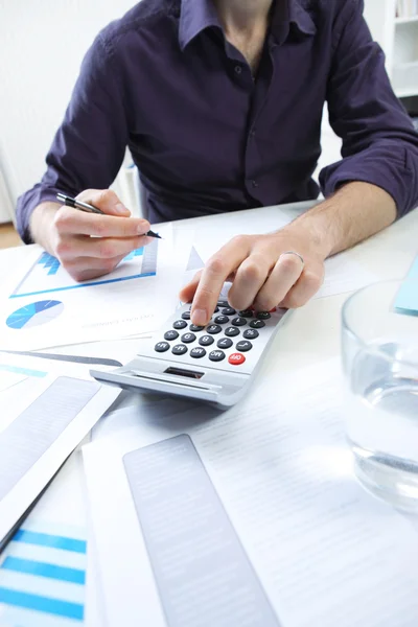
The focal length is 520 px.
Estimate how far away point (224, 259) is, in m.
0.485
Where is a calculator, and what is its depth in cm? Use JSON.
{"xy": [201, 354], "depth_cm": 43.9}
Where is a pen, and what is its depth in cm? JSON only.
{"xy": [91, 209], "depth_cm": 61.2}
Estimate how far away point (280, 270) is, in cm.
47.5
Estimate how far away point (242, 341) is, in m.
0.453
